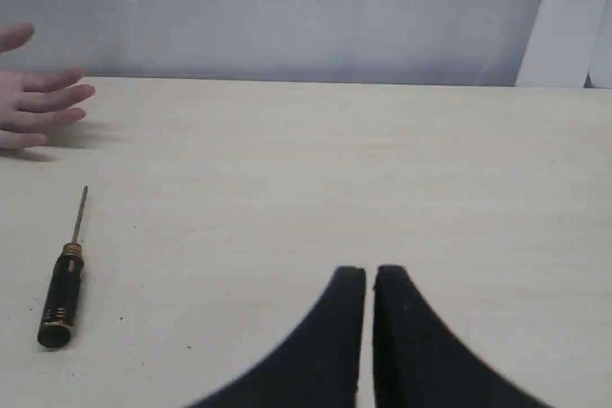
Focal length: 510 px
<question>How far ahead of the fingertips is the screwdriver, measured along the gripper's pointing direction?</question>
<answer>0.173 m</answer>
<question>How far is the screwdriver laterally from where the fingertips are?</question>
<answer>left by 0.195 m</answer>
